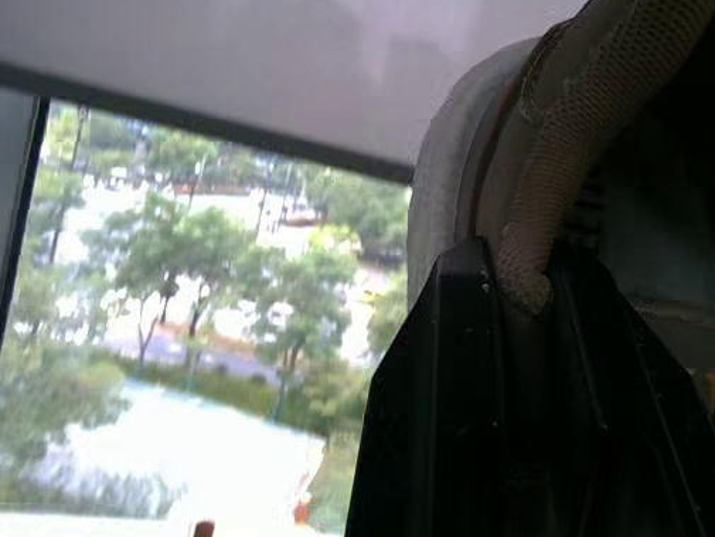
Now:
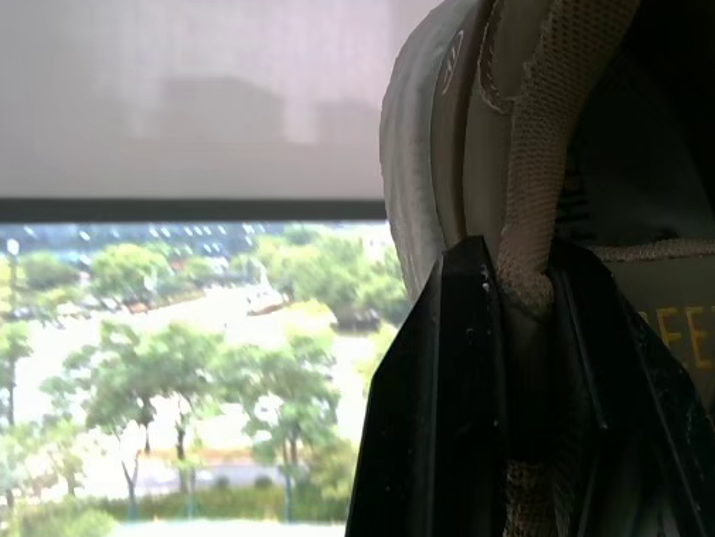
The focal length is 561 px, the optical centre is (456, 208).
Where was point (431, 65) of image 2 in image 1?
moved
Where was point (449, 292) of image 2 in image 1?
on the gripper
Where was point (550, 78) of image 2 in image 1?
on the gripper
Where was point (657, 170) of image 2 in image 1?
moved
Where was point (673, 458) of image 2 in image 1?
on the gripper
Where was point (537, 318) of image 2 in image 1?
on the gripper
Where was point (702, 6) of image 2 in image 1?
on the gripper
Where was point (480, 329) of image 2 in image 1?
on the gripper
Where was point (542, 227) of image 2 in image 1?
on the gripper
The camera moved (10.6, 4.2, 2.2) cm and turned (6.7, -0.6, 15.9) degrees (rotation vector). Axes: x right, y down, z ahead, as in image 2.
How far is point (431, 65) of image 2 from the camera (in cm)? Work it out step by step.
Match in image 1: it moved, so can't triangulate
Depth ≈ 12.3 cm
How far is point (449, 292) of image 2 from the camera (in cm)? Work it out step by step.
Match in image 1: it moves with the camera, so can't triangulate
Depth ≈ 7.4 cm
